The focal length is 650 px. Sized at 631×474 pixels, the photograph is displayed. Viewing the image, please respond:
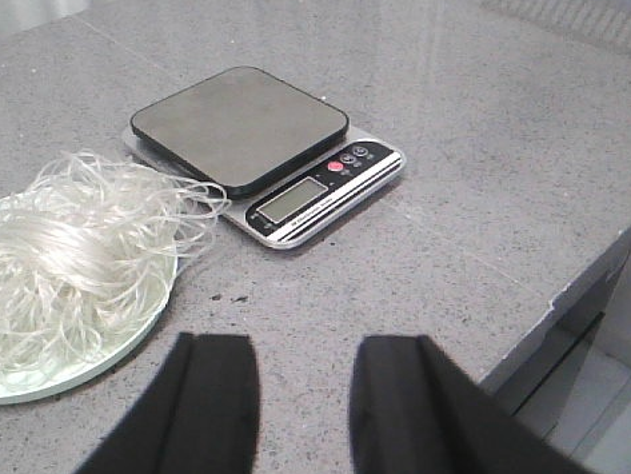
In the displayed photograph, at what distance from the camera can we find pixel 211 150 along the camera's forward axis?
1.630ft

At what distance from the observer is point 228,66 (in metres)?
0.672

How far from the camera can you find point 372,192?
0.489m

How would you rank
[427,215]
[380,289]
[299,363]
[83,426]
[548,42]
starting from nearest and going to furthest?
[83,426], [299,363], [380,289], [427,215], [548,42]

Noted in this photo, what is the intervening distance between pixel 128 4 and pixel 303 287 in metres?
0.520

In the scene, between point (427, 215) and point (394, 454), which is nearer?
point (394, 454)

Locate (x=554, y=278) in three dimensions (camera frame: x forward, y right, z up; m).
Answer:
(0.445, 0.161, -0.028)

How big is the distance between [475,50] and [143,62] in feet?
1.146

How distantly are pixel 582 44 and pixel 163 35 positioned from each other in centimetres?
45.3

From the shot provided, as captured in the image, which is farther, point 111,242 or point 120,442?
point 111,242

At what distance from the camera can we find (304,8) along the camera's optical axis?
77.6cm

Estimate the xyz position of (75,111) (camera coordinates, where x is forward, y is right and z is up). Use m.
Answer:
(0.610, -0.224, 0.117)

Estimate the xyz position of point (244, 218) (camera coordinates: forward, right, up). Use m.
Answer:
(0.460, -0.050, 0.013)

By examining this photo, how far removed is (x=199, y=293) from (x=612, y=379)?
1262 millimetres

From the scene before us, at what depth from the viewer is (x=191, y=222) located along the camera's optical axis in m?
0.491

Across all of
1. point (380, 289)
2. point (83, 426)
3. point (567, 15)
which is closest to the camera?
point (83, 426)

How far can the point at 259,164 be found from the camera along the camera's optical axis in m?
0.483

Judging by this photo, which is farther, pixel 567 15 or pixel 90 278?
pixel 567 15

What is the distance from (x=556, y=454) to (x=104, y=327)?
1.121 ft

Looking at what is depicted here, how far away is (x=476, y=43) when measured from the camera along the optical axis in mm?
702

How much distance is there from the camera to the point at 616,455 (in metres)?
1.312

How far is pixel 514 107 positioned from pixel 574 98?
60 millimetres

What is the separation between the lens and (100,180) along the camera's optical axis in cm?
43.1
